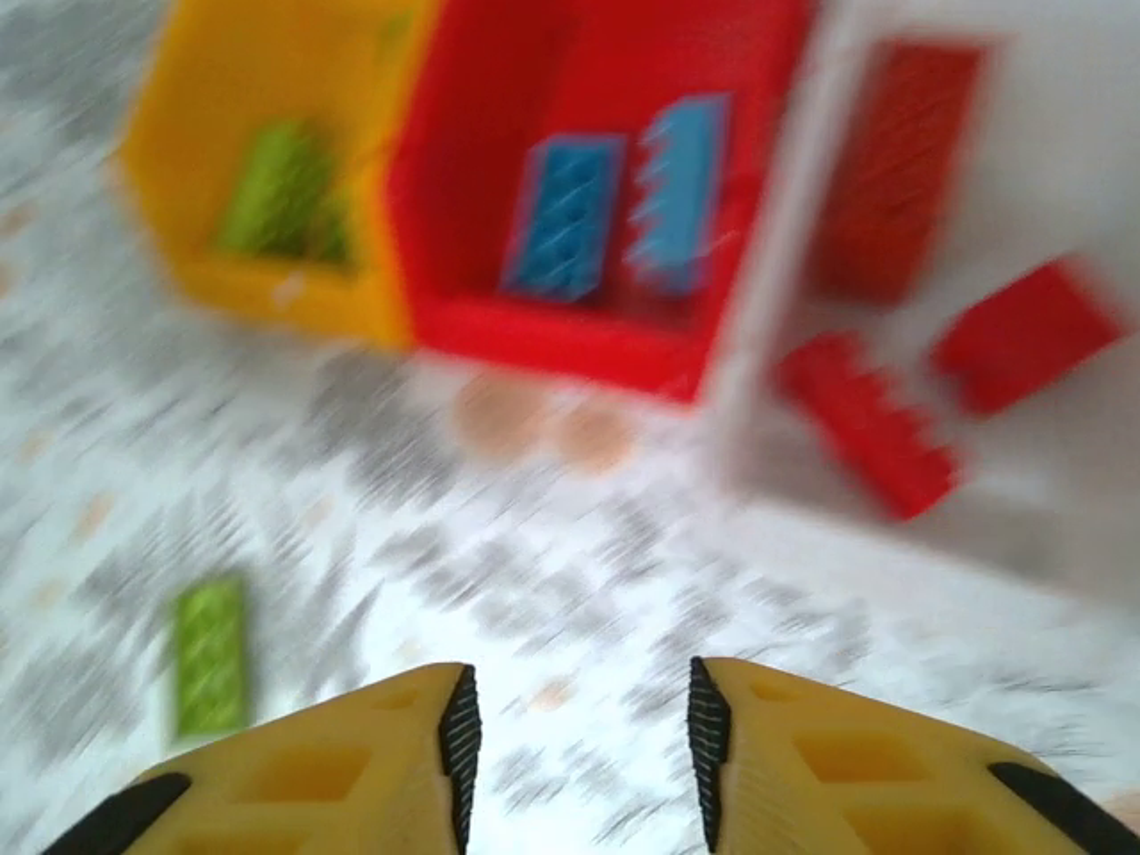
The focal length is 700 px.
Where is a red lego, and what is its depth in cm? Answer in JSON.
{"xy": [873, 435], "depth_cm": 21.6}
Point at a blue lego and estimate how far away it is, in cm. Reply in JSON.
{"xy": [567, 203], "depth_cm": 26.9}
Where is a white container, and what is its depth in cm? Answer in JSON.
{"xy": [1046, 503], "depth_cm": 22.8}
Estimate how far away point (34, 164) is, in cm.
39.4
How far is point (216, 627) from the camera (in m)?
0.289
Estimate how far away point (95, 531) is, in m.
0.331
